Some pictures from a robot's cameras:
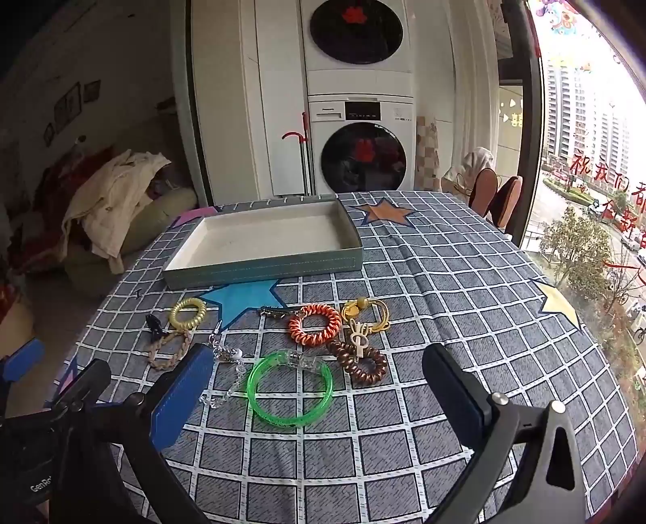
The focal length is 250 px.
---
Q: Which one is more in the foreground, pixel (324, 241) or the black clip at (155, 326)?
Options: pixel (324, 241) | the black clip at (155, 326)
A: the black clip at (155, 326)
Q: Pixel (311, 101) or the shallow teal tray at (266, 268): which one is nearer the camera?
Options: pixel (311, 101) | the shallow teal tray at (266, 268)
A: the shallow teal tray at (266, 268)
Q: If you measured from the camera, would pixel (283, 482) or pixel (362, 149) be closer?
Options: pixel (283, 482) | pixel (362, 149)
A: pixel (283, 482)
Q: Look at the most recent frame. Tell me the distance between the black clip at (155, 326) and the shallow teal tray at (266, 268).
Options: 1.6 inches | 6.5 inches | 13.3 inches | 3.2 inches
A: 6.5 inches
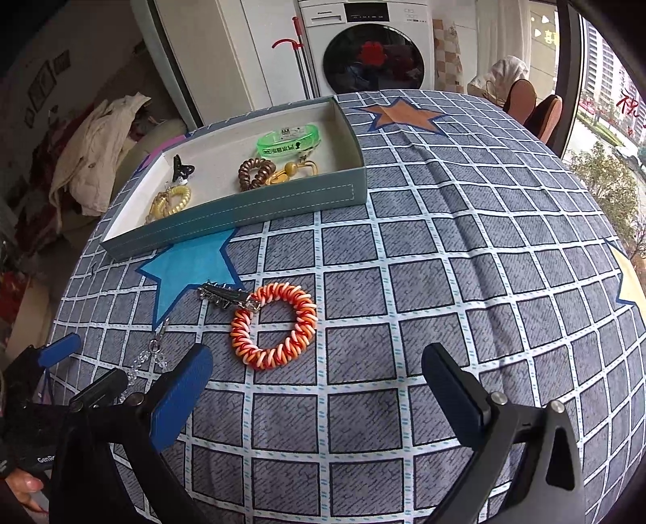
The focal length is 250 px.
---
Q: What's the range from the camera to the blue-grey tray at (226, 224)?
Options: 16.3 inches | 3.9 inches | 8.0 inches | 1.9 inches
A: 8.0 inches
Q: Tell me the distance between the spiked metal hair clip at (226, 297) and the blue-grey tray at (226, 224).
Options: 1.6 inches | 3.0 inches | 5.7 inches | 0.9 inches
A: 3.0 inches
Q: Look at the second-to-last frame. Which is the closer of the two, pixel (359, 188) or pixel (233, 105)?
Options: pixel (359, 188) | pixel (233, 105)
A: pixel (233, 105)
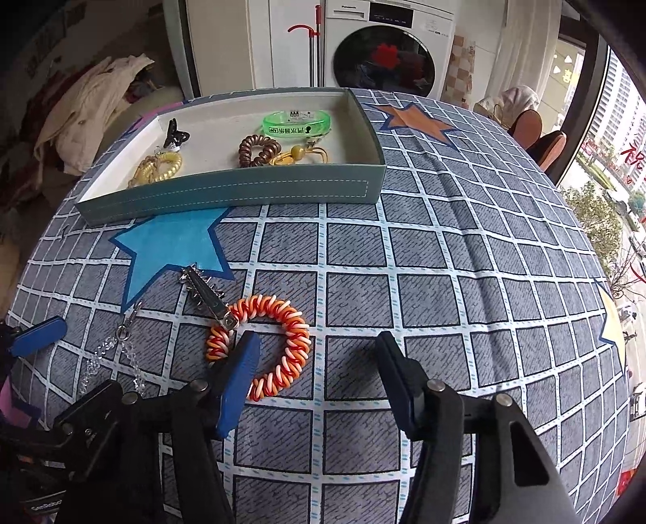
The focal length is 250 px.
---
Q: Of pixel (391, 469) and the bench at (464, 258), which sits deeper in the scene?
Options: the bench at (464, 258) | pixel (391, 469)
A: the bench at (464, 258)
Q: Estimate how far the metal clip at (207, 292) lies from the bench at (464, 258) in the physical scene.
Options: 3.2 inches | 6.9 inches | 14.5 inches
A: 6.9 inches
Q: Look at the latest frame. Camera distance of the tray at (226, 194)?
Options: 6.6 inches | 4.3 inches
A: 6.6 inches
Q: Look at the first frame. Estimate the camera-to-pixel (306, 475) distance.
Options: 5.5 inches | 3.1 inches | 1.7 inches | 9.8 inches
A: 5.5 inches
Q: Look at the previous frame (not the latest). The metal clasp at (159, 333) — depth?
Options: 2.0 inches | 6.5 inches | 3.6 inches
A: 6.5 inches
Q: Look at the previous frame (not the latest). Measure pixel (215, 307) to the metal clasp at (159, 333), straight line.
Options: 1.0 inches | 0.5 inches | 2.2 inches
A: 2.2 inches
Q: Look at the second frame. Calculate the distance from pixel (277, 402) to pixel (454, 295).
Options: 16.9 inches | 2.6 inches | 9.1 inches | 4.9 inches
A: 4.9 inches
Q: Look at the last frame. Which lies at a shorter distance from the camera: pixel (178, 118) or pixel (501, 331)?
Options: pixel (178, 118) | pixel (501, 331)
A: pixel (501, 331)
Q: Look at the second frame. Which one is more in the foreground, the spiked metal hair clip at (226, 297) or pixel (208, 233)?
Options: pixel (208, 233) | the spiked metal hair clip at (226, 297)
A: the spiked metal hair clip at (226, 297)
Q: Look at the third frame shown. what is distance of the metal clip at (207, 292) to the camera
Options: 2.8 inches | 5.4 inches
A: 5.4 inches
